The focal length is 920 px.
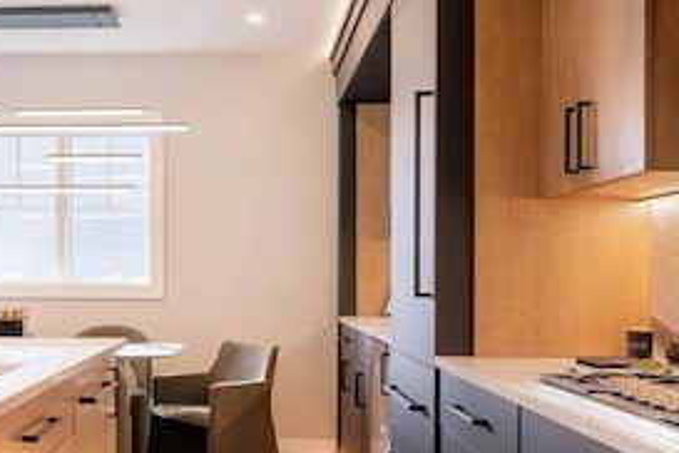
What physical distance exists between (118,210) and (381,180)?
1733 mm

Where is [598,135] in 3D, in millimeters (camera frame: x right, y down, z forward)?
(638, -220, 2408)

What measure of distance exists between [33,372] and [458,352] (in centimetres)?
125

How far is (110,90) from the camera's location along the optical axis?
5.99 metres

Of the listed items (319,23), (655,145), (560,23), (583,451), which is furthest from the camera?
(319,23)

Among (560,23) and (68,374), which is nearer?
(68,374)

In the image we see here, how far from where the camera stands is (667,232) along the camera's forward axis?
2.73 meters

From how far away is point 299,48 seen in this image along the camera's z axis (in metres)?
5.93

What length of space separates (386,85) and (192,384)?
80.5 inches

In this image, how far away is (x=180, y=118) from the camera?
597 cm

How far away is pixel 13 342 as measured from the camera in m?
3.25

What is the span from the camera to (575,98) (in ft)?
8.39

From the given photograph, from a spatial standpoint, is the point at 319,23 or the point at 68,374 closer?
the point at 68,374

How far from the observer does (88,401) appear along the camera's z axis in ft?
8.86

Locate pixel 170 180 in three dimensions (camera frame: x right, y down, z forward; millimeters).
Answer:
(-1105, -295, 5920)

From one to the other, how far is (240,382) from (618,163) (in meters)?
2.82

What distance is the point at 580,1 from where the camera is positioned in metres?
2.56

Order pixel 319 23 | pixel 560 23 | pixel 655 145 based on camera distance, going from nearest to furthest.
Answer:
pixel 655 145 < pixel 560 23 < pixel 319 23

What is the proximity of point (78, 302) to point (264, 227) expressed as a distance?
1.32 metres

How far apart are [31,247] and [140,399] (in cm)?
174

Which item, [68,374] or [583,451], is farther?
[68,374]

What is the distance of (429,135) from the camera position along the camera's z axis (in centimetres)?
292

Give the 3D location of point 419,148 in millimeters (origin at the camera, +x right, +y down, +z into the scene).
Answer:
(250, -249, 3067)
